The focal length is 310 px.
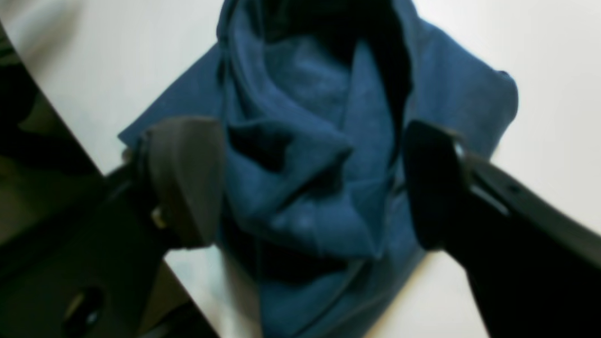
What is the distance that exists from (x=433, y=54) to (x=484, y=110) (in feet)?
0.13

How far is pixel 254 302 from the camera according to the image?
7.82 inches

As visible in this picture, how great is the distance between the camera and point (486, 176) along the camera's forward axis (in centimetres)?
6.9

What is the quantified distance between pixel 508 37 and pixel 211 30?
8.98 inches

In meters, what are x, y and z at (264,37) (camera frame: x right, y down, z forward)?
(-0.020, -0.075, 0.175)

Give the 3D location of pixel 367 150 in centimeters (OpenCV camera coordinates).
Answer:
(3.4, -1.0, 15.6)

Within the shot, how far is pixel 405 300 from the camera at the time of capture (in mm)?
194

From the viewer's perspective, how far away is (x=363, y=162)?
15.5 centimetres

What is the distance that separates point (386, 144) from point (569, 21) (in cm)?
21.1

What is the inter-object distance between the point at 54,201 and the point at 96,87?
96.9 centimetres

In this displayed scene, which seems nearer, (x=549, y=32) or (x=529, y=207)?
(x=529, y=207)

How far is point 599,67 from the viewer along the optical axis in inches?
8.72

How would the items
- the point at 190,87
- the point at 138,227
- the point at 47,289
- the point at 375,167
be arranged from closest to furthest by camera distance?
the point at 47,289
the point at 138,227
the point at 375,167
the point at 190,87

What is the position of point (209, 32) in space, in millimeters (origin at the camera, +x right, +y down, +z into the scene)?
(-68, -103, 234)

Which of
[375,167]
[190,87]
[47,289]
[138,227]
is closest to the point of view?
[47,289]

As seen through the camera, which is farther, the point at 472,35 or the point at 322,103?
the point at 472,35

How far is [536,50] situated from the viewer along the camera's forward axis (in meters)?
0.23

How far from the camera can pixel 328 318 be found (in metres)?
0.15

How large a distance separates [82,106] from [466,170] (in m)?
0.25

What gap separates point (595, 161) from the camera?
8.21 inches

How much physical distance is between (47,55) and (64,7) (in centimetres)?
4.2

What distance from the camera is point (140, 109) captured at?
0.23 m
